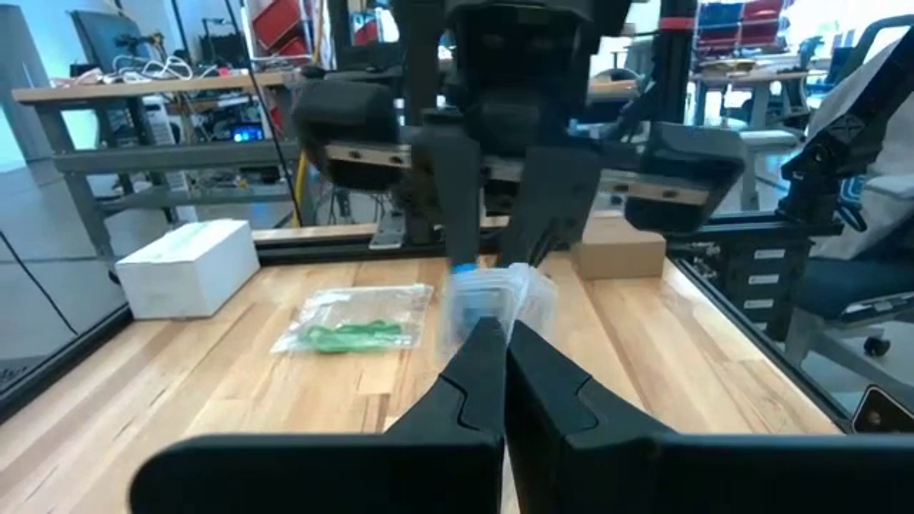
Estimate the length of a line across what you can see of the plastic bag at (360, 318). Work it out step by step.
Actual span ≈ 16.2 cm
Edge pixels: (293, 322), (424, 316)
Apparent span = √((424 − 293)² + (322 − 316)²) = 131 px
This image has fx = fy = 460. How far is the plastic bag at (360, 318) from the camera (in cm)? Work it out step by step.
Depth = focal length × actual span ÷ apparent span = 460 × 16.2 ÷ 131 = 56.9 cm
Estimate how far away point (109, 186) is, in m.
2.844
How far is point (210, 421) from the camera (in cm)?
41.2
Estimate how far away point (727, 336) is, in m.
0.482
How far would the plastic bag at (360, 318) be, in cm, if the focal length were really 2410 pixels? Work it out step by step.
Depth = focal length × actual span ÷ apparent span = 2410 × 16.2 ÷ 131 = 298.0 cm
